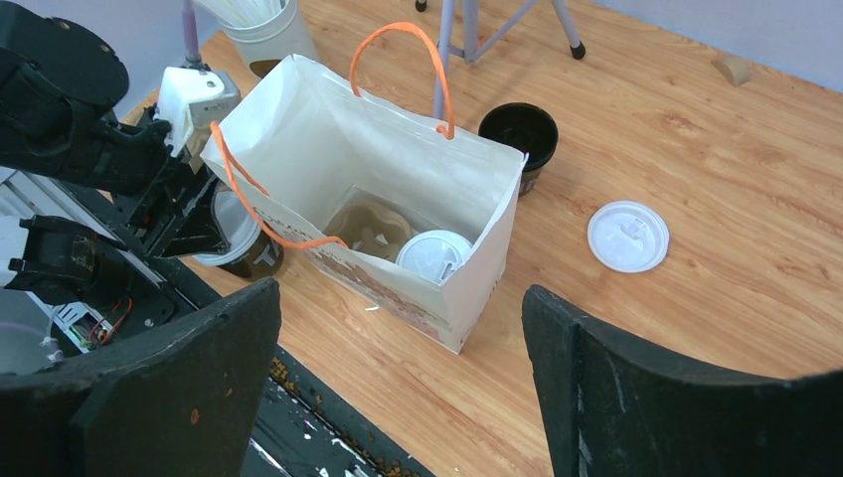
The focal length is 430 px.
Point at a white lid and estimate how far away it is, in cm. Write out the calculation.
Pixel: (627, 229)
Edges: (588, 237), (668, 237)
Span in pixels = 668 - 588 = 80 px
Physical span ≈ 9.3 cm
Depth = focal length × physical span / span in pixels = 430 × 9.3 / 80 = 50.0 cm
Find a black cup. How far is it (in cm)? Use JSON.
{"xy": [516, 124], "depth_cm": 51.5}
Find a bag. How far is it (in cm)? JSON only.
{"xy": [329, 144], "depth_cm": 43.0}
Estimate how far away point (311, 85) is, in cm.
36.4
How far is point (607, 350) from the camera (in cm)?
8.3
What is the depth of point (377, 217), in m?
0.550
